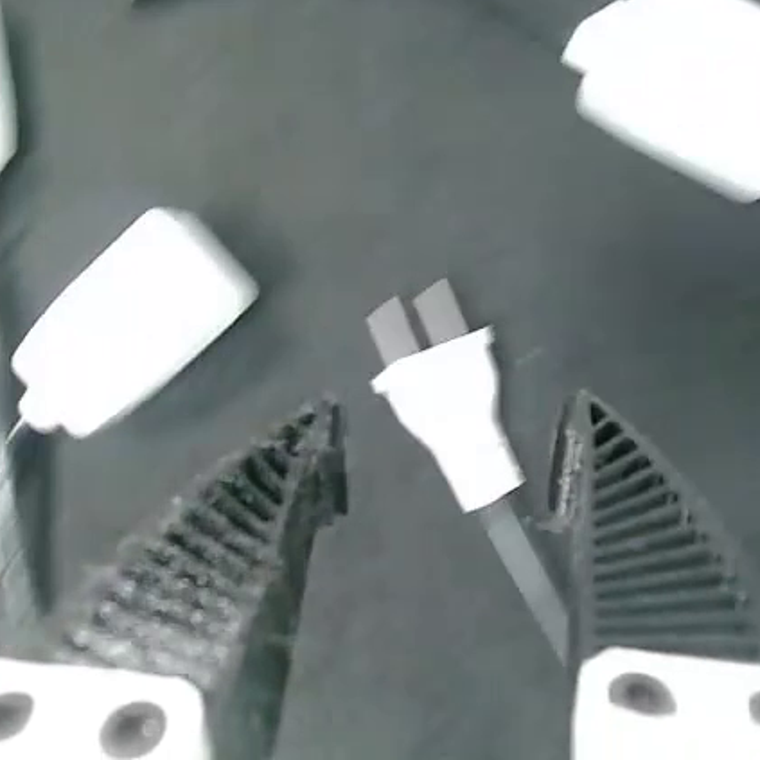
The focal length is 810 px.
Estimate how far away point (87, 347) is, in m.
0.184
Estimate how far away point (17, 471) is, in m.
0.212
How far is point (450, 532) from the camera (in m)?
0.197
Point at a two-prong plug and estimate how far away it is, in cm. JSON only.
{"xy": [453, 399], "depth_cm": 19.0}
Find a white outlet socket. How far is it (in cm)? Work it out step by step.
Pixel: (133, 320)
Endpoints: (72, 283), (167, 381)
Span in pixels = √((167 − 72)² + (381 − 283)²) = 136 px
True span ≈ 3.2 cm
Depth = focal length × true span / span in pixels = 810 × 3.2 / 136 = 19.1 cm
